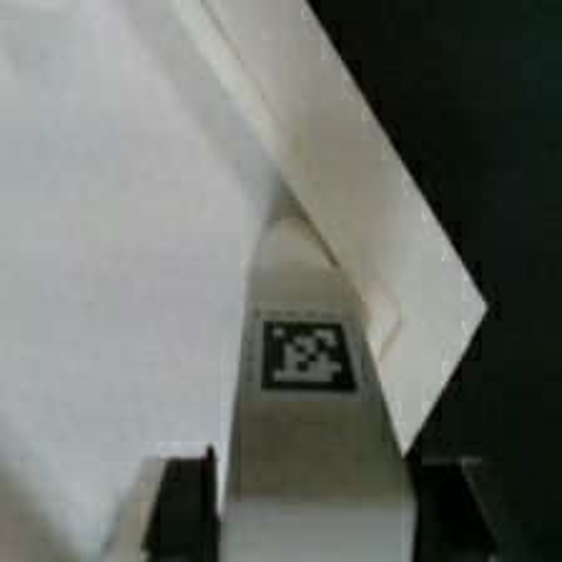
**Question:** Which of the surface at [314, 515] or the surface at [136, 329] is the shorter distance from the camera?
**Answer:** It looks like the surface at [314, 515] is nearer.

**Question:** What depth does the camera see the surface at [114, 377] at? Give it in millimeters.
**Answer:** About 163 millimeters from the camera.

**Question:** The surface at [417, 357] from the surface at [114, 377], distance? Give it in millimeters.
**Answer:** Close to 118 millimeters.

